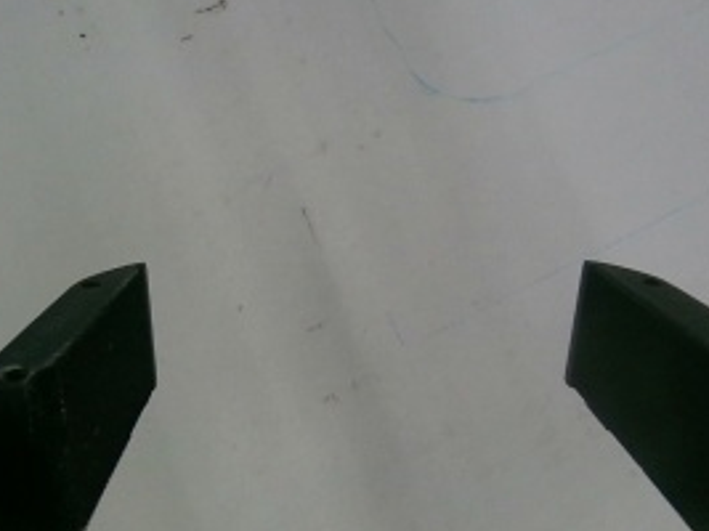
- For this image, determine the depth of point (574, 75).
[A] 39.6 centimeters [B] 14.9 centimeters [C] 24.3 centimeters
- [C]
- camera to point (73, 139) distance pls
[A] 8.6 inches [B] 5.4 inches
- [A]
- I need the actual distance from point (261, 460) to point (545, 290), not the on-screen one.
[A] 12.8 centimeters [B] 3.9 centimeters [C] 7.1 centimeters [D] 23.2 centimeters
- [A]
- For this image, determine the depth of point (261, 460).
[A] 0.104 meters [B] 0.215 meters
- [B]
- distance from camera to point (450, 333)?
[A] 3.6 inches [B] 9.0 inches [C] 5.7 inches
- [B]
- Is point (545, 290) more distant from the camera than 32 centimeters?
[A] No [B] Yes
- [A]
